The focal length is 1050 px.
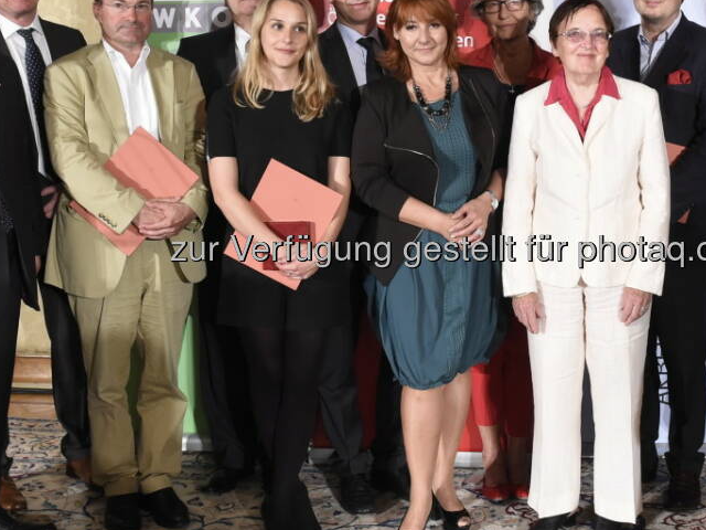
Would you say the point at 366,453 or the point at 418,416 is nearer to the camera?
the point at 418,416

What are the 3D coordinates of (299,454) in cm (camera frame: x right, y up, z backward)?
(-14, -53, -309)

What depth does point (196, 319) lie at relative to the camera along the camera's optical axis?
3690mm

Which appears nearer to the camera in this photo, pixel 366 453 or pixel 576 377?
pixel 576 377

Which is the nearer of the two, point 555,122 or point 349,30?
point 555,122

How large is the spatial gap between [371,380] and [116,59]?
4.49 feet

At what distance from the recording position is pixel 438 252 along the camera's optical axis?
289 cm

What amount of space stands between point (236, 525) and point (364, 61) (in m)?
1.49

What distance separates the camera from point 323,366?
10.1ft

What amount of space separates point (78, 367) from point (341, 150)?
1.25 meters

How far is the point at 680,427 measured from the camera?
3282 mm

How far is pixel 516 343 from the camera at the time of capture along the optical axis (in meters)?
3.43

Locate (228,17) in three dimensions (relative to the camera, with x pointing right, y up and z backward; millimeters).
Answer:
(-441, 887, -3778)

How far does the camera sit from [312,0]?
3697 millimetres

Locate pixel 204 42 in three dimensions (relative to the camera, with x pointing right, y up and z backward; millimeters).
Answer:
(-485, 734, -3494)

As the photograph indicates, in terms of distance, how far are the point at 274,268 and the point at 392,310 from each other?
0.34m

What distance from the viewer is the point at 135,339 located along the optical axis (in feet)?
11.0

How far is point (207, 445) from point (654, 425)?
1.62 m

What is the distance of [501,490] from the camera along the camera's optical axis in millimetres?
3438

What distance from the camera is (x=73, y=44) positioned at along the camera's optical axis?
353 cm

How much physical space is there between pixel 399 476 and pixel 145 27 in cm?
163
